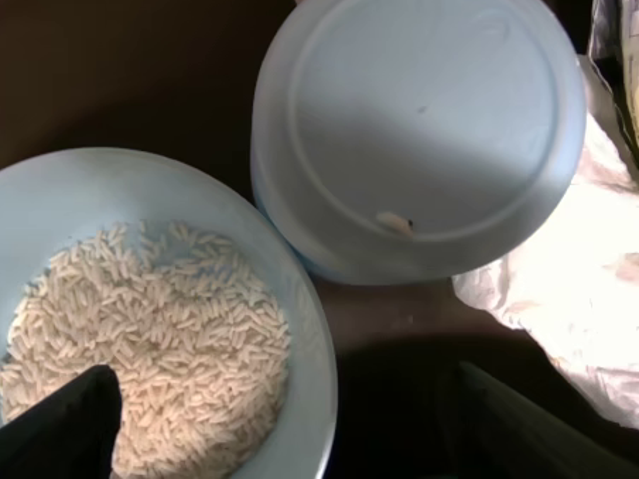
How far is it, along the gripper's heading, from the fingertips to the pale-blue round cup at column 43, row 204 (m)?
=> about 0.045 metres
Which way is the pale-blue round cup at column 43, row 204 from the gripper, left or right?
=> left
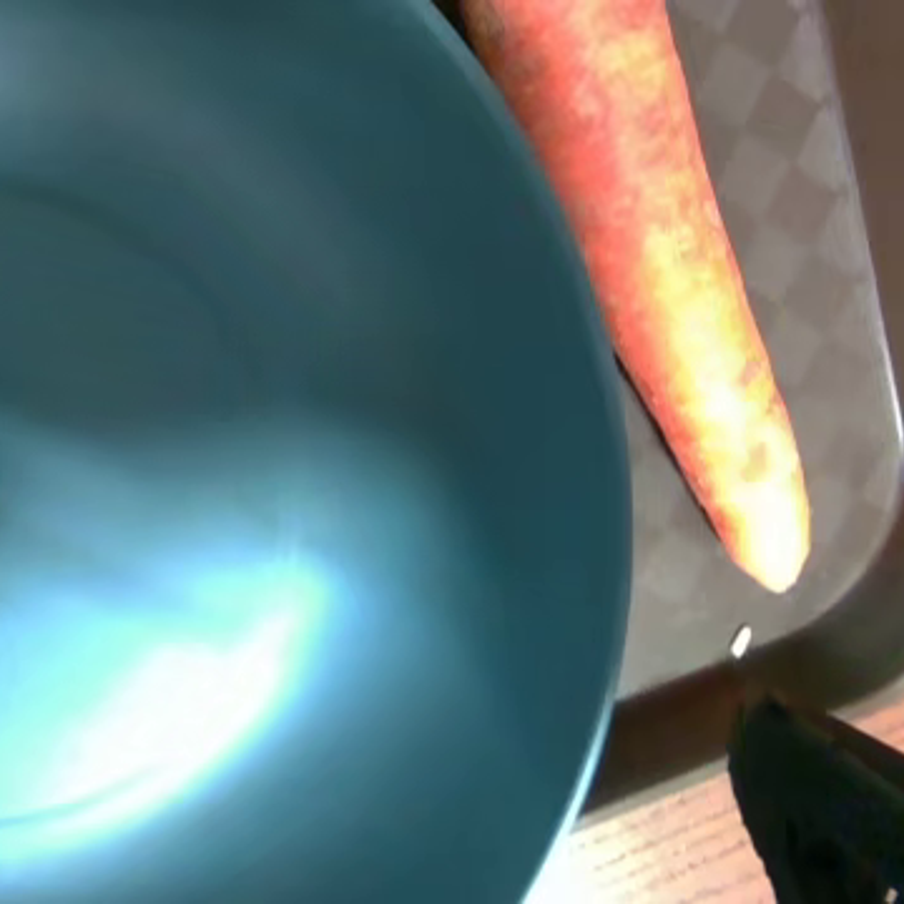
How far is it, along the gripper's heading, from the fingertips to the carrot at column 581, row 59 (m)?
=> about 0.068 metres
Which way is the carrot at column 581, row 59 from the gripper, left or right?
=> right
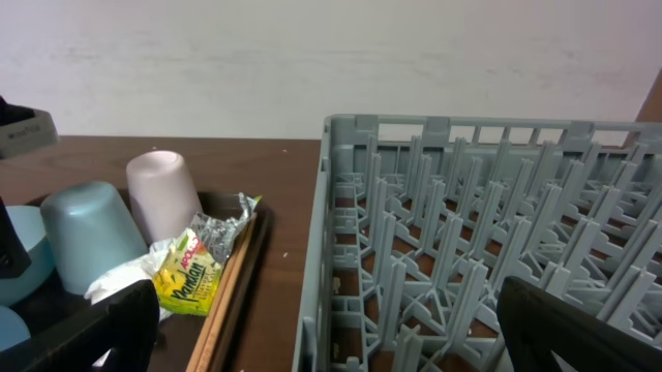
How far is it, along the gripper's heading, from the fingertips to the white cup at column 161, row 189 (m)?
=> about 0.224 metres
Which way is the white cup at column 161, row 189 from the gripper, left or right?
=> left
